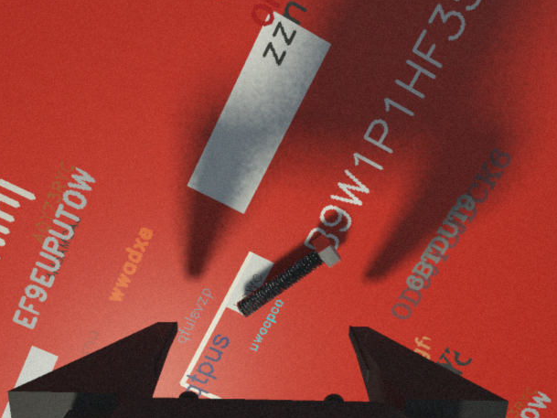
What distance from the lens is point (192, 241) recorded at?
0.154m

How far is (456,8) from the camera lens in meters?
0.138

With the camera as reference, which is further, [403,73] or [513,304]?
[513,304]

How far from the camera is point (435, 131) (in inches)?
5.80

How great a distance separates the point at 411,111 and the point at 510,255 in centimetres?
8.0

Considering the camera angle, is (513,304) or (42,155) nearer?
(42,155)

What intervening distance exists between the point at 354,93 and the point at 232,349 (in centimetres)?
12.6

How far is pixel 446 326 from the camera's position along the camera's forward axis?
0.166m

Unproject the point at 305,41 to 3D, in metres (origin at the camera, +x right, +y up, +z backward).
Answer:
(0.010, 0.065, -0.138)

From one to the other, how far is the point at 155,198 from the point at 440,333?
0.143 meters

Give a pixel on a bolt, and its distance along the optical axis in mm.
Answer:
(290,275), 149 mm

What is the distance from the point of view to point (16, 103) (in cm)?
13.9

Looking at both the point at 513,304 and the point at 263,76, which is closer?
the point at 263,76

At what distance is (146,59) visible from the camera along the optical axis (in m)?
0.138

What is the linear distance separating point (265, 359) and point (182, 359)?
0.128 ft

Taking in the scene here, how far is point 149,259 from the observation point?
155 mm

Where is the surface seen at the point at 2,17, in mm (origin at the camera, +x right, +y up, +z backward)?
(-104, 72, -133)

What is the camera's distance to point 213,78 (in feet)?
0.459
